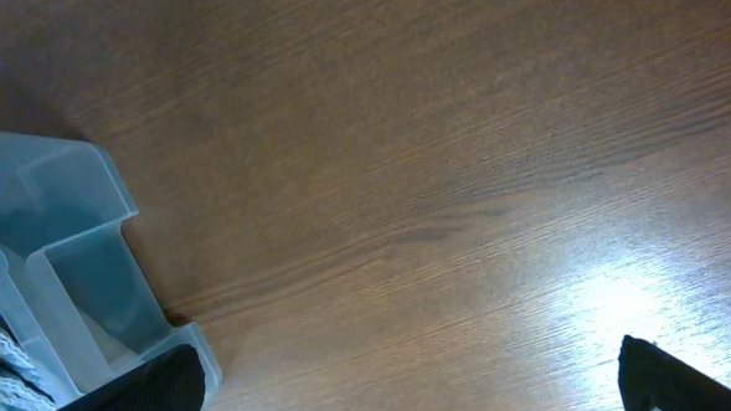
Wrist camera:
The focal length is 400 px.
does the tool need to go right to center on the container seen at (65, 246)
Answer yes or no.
no

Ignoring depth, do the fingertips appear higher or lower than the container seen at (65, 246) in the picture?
lower

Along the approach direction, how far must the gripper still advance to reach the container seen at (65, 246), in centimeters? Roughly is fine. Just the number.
17

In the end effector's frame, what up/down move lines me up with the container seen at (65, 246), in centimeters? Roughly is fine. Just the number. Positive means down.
6

